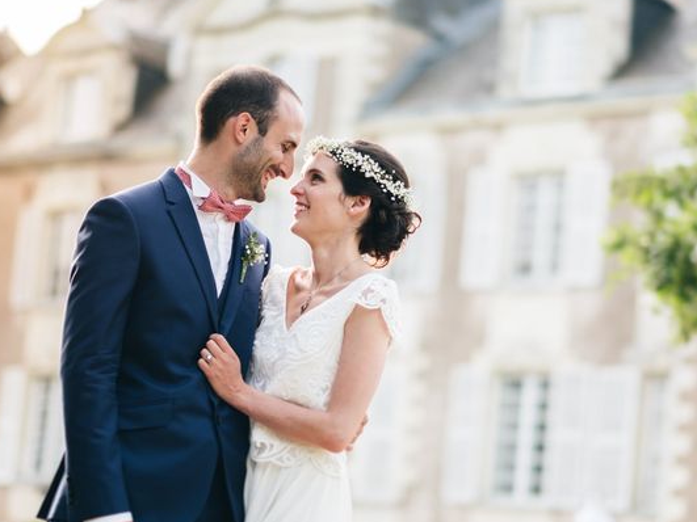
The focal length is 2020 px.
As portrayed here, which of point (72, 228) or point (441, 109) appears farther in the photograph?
point (72, 228)

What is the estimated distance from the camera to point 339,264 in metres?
5.64

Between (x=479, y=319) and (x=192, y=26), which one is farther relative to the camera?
(x=192, y=26)

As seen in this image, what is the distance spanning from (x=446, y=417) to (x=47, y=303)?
28.0ft

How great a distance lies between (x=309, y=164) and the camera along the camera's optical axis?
5663 mm

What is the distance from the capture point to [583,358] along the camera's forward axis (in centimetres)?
2455

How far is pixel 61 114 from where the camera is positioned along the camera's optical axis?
33.2 metres

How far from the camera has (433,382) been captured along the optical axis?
26.2 metres

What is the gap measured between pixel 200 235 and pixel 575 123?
2037 centimetres

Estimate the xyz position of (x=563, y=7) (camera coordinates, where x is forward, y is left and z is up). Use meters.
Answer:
(26.38, -2.80, 3.31)

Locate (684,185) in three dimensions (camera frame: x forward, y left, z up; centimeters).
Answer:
(1456, -242, 54)

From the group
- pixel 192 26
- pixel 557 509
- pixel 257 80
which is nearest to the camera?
pixel 257 80

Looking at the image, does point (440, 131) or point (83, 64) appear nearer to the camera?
point (440, 131)

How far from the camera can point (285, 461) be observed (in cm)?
536

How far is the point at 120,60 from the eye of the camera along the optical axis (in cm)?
3274

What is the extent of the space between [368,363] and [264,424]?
0.32 m

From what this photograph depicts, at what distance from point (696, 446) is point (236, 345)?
18.3 metres

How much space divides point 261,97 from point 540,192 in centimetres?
2059

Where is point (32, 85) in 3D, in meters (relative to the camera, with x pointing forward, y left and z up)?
(35.76, 5.59, 3.10)

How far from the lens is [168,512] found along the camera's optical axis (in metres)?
5.10

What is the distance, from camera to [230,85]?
17.4 ft

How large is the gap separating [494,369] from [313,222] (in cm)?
2012

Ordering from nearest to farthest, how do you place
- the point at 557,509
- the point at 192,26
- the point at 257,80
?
1. the point at 257,80
2. the point at 557,509
3. the point at 192,26
